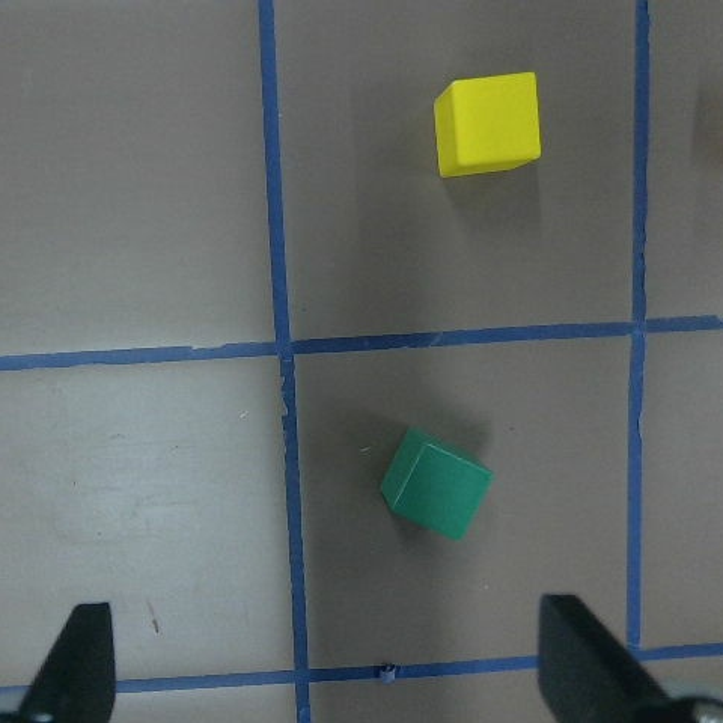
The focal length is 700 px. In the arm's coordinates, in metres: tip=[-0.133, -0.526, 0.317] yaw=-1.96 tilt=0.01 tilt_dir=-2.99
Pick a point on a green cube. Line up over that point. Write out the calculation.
Green cube: at (434, 485)
Where the gripper would land: (282, 394)
Offset right in the picture ≈ 0.094 m
Offset up in the picture ≈ -0.051 m
Picture right, in the arm's axes = (cos(yaw), sin(yaw)) = (cos(-1.96), sin(-1.96)) = (-0.379, -0.925)
Picture up, in the arm's axes = (-sin(yaw), cos(yaw)) = (0.925, -0.379)
Move = offset right · picture right + offset up · picture up = 0.094 · (-0.379, -0.925) + (-0.051) · (0.925, -0.379) = (-0.083, -0.068) m
Target = tip + move = (-0.133, -0.526) + (-0.083, -0.068) = (-0.216, -0.594) m
Length of the move = √((-0.083)² + (-0.068)²) = 0.107 m
Already lined up (within 0.02 m)? 0.107 ≥ 0.02, so no
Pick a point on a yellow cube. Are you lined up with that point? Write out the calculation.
Yellow cube: at (488, 116)
Where the gripper would land: (282, 394)
Offset right in the picture ≈ 0.122 m
Offset up in the picture ≈ 0.173 m
Picture right, in the arm's axes = (cos(yaw), sin(yaw)) = (cos(-1.96), sin(-1.96)) = (-0.379, -0.925)
Picture up, in the arm's axes = (-sin(yaw), cos(yaw)) = (0.925, -0.379)
Move = offset right · picture right + offset up · picture up = 0.122 · (-0.379, -0.925) + 0.173 · (0.925, -0.379) = (0.114, -0.178) m
Target = tip + move = (-0.133, -0.526) + (0.114, -0.178) = (-0.019, -0.704) m
Length of the move = √(0.114² + (-0.178)²) = 0.211 m
Lined up (within 0.02 m)? 0.211 ≥ 0.02, so no
